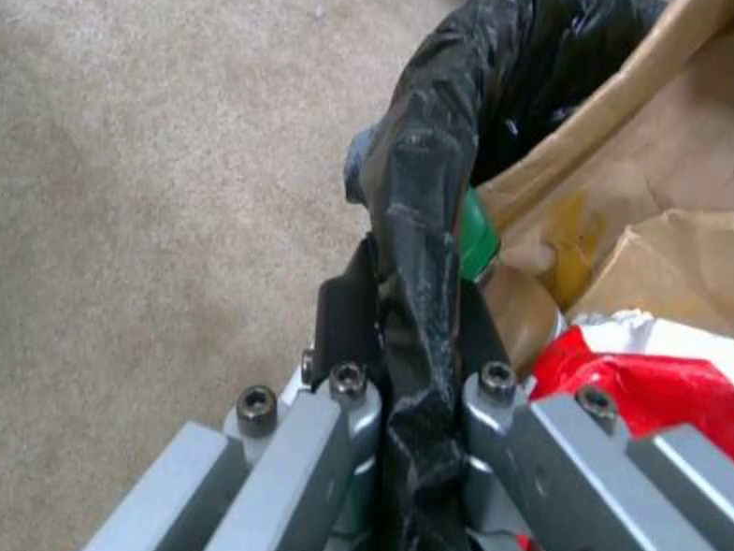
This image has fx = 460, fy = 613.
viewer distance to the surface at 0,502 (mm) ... 352
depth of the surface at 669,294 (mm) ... 157
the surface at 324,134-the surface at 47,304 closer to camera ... surface at 47,304
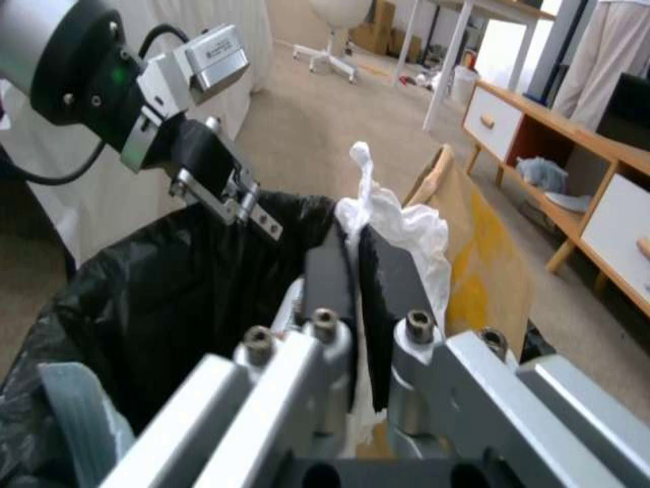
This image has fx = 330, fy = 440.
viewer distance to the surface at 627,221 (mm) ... 968
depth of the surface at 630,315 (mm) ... 1155
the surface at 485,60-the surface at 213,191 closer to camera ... surface at 213,191
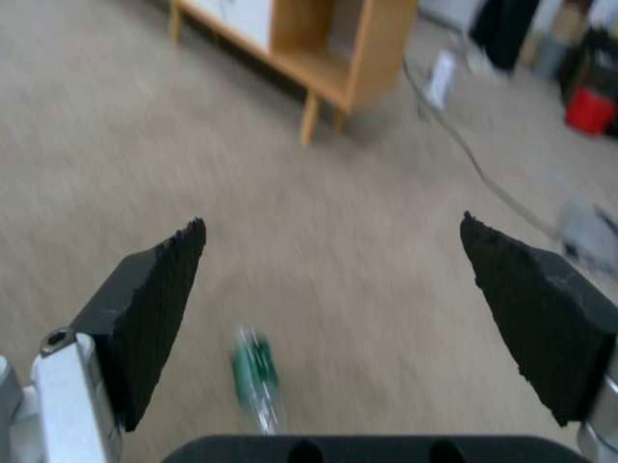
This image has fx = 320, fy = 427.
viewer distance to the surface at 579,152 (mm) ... 1453
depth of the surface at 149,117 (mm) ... 844
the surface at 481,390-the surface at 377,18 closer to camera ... surface at 481,390
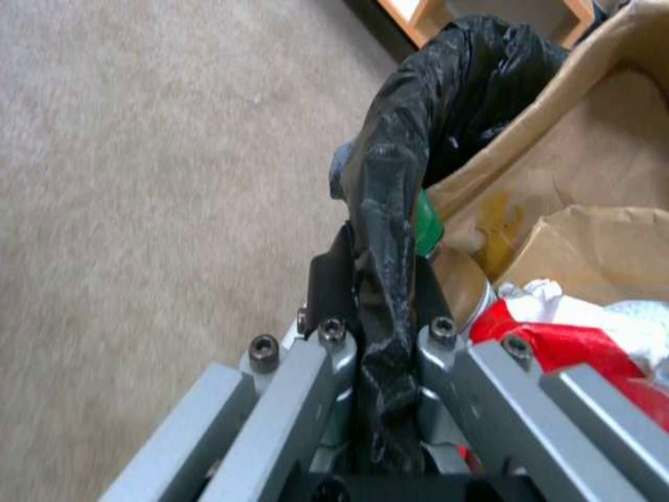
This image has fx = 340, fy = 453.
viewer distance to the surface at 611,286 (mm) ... 146
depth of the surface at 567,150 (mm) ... 153
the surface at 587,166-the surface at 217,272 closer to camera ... surface at 587,166
